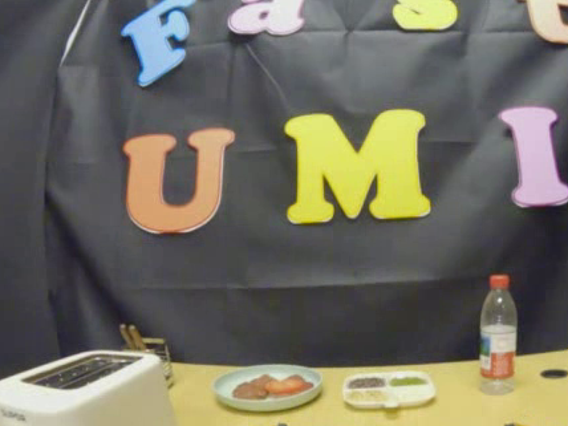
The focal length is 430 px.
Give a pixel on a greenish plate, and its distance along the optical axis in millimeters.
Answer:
[266,388], 707 millimeters

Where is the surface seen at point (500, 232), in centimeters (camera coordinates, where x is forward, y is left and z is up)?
(94.6, -52.5, -5.2)

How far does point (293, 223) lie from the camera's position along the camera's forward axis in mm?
1064

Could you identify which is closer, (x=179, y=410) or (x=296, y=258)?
(x=179, y=410)

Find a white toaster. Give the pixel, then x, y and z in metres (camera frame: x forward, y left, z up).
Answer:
[85, 421], at (0.300, 0.191, -0.194)

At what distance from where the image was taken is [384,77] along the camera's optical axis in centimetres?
106.7

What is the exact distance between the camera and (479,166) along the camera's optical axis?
0.98 meters

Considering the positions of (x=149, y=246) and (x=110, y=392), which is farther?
(x=149, y=246)

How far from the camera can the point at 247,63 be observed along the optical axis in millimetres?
1157

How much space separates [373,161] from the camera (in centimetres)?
104.5

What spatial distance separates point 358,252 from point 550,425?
2.160ft

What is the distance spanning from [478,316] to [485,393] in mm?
375

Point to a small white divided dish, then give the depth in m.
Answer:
(390, 389), 0.655 m

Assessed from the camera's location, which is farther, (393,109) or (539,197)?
(393,109)

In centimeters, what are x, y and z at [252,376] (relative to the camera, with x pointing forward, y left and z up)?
(79.3, 7.8, -36.3)

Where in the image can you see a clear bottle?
(498, 336)

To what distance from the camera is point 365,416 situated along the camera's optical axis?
0.58m

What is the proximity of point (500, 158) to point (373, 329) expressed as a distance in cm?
58.9

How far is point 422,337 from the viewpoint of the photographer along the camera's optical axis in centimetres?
95.5

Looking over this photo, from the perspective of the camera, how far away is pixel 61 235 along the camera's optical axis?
45.20 inches

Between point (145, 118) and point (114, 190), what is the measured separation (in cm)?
24.9
